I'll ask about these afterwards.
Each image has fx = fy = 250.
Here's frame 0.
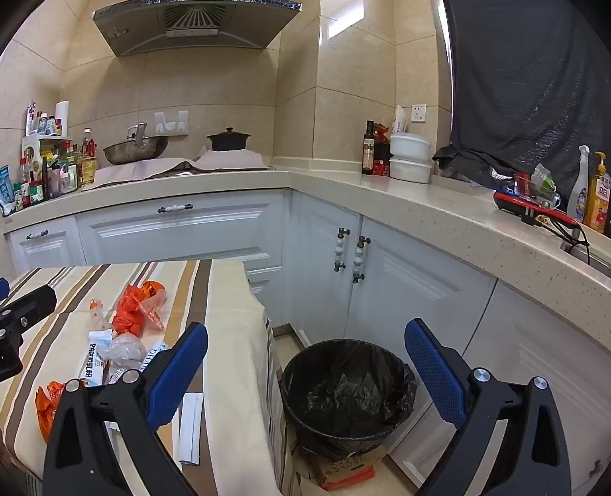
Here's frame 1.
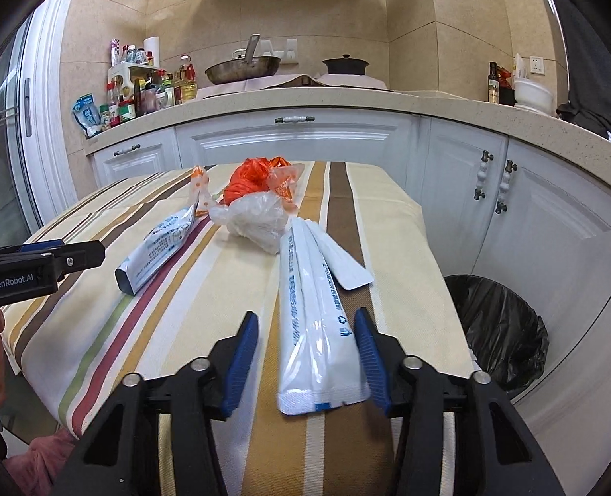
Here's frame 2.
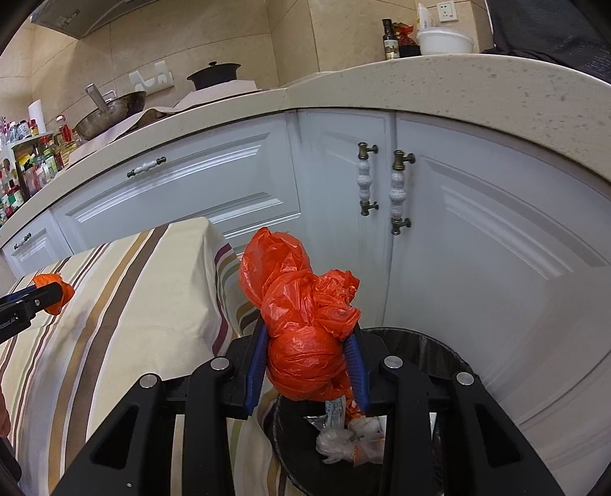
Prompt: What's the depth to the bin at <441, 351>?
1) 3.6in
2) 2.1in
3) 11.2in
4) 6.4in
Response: 3

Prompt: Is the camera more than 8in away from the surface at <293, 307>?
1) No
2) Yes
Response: 1

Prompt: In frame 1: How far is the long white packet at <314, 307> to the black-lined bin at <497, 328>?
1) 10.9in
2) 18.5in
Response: 2

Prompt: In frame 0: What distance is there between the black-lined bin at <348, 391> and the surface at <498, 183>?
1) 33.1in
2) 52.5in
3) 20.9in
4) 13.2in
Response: 1

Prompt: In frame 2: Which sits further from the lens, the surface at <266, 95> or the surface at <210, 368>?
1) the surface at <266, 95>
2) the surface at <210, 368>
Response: 1

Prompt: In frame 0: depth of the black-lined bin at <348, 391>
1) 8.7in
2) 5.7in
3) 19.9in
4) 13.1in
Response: 3

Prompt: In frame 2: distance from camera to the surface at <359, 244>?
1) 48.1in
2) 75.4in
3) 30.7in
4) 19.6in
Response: 4

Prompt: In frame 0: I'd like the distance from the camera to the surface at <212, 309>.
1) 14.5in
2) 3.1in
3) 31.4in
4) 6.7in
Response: 1

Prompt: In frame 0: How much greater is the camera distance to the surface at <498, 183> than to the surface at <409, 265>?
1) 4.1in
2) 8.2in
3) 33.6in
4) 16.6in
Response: 2

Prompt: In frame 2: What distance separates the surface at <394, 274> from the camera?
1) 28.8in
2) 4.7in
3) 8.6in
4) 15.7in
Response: 4

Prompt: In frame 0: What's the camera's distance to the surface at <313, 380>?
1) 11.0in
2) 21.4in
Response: 2

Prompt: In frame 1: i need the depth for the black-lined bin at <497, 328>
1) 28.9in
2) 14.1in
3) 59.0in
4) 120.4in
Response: 2

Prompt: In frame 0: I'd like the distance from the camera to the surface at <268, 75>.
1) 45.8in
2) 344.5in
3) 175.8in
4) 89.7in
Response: 1

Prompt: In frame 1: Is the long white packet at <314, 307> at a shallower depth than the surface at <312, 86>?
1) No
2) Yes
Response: 2

